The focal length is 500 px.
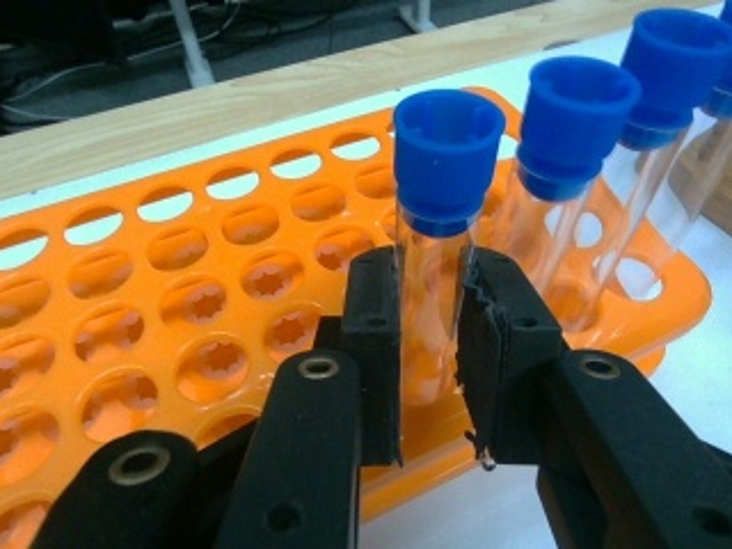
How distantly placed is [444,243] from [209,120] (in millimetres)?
285

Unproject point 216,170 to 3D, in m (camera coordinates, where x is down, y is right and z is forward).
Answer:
(-0.036, -0.051, 0.173)

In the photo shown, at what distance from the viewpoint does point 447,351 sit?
0.294 ft

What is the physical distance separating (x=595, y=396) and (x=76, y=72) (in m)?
1.959

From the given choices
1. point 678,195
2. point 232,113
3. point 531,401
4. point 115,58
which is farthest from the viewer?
point 115,58

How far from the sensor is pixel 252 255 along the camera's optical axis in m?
0.147

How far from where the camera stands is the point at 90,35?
135.0 cm

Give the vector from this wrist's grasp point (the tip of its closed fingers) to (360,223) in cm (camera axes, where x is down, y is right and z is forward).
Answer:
(-2.4, -1.5, 4.0)

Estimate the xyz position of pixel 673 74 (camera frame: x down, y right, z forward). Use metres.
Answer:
(-0.032, 0.048, 0.076)

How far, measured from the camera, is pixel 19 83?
1.600m

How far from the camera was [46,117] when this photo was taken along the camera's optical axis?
1469 mm

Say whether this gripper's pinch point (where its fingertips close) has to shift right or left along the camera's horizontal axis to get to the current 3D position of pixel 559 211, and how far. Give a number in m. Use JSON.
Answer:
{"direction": "right", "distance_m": 0.020}

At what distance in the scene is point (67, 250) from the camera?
0.152 metres

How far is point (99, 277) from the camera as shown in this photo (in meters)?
0.150

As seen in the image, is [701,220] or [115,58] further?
[115,58]

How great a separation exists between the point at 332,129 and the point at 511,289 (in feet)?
0.406

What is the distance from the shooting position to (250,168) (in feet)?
0.570

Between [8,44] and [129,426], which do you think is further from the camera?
[8,44]

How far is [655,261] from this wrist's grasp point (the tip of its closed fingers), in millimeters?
67

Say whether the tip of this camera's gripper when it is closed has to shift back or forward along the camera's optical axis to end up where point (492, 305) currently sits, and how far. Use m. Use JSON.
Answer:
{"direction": "back", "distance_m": 0.036}

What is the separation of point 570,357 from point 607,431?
0.053 ft

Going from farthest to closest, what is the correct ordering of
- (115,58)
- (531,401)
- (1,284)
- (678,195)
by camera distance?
(115,58)
(1,284)
(678,195)
(531,401)

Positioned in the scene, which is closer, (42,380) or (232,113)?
(42,380)

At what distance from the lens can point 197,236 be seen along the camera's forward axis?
0.156 metres

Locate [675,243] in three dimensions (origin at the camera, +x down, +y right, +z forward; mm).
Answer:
(-8, 79, 124)

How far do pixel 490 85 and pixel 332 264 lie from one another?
196 mm
